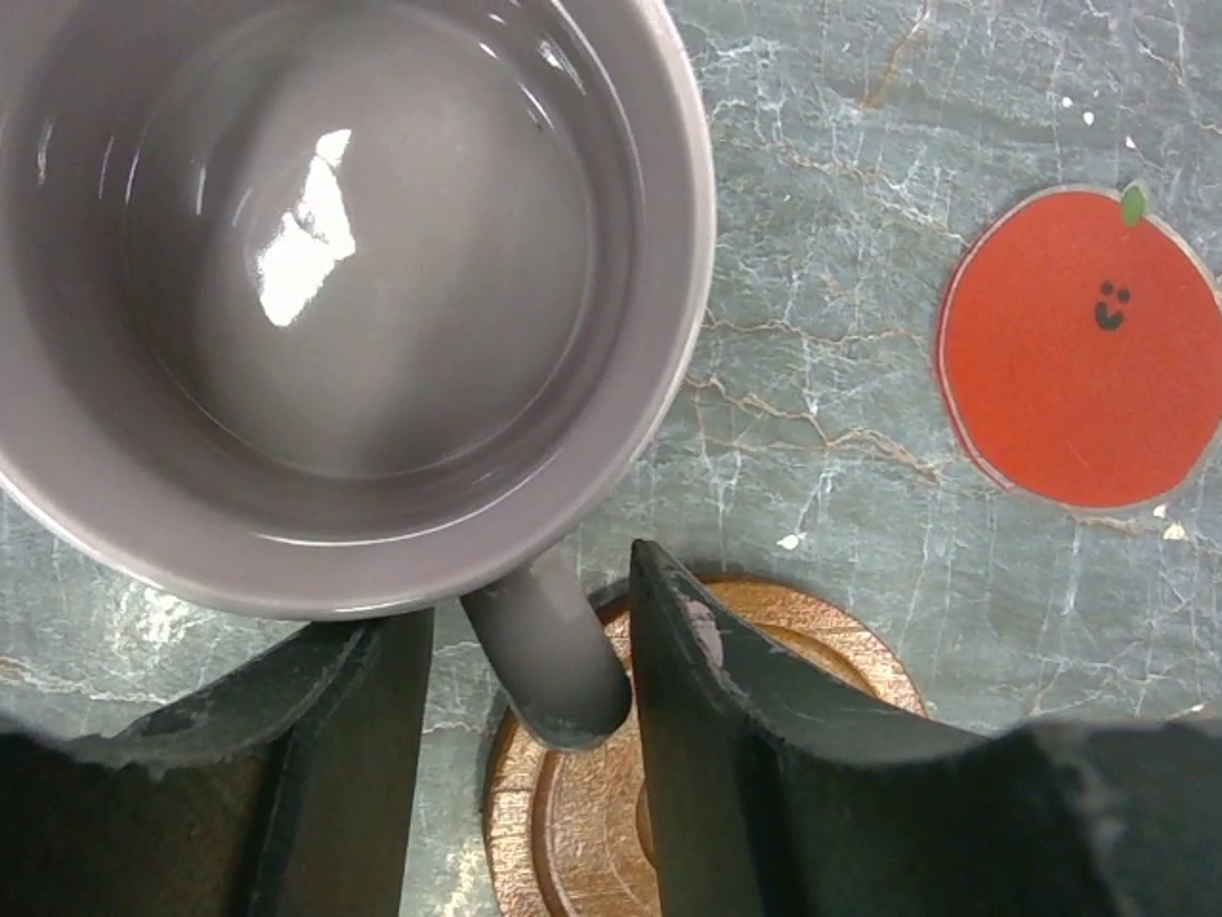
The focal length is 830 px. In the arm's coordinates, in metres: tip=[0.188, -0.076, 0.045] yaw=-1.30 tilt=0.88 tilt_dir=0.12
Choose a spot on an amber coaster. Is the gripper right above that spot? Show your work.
Amber coaster: at (568, 812)
Going straight down, the gripper lands at: (527, 564)
Gap right in the picture ≈ 0.014 m
Gap up in the picture ≈ -0.061 m
Picture right, in the arm's axes = (cos(yaw), sin(yaw)) = (cos(-1.30), sin(-1.30)) = (0.267, -0.964)
Picture up, in the arm's axes = (-sin(yaw), cos(yaw)) = (0.964, 0.267)
Move = gap right · picture right + gap up · picture up = 0.014 · (0.267, -0.964) + (-0.061) · (0.964, 0.267) = (-0.055, -0.030) m
Goal = tip + move = (0.188, -0.076) + (-0.055, -0.030) = (0.133, -0.106) m
Distance to move = √((-0.055)² + (-0.030)²) = 0.063 m
Lined up (within 0.02 m)? 0.063 ≥ 0.02, so no
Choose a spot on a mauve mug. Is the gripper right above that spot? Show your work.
Mauve mug: at (291, 234)
Going straight down, the gripper lands at: (527, 564)
Gap right in the picture ≈ -0.041 m
Gap up in the picture ≈ 0.056 m
Picture right, in the arm's axes = (cos(yaw), sin(yaw)) = (cos(-1.30), sin(-1.30)) = (0.267, -0.964)
Picture up, in the arm's axes = (-sin(yaw), cos(yaw)) = (0.964, 0.267)
Move = gap right · picture right + gap up · picture up = -0.041 · (0.267, -0.964) + 0.056 · (0.964, 0.267) = (0.043, 0.054) m
Goal = tip + move = (0.188, -0.076) + (0.043, 0.054) = (0.231, -0.022) m
Distance to move = √(0.043² + 0.054²) = 0.069 m
Lined up (within 0.02 m)? 0.069 ≥ 0.02, so no
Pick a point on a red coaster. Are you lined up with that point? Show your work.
Red coaster: at (1083, 354)
Going straight down, the gripper lands at: (527, 564)
Gap right in the picture ≈ 0.150 m
Gap up in the picture ≈ 0.044 m
Picture right, in the arm's axes = (cos(yaw), sin(yaw)) = (cos(-1.30), sin(-1.30)) = (0.267, -0.964)
Picture up, in the arm's axes = (-sin(yaw), cos(yaw)) = (0.964, 0.267)
Move = gap right · picture right + gap up · picture up = 0.150 · (0.267, -0.964) + 0.044 · (0.964, 0.267) = (0.082, -0.133) m
Goal = tip + move = (0.188, -0.076) + (0.082, -0.133) = (0.270, -0.209) m
Distance to move = √(0.082² + (-0.133)²) = 0.156 m
Lined up (within 0.02 m)? 0.156 ≥ 0.02, so no
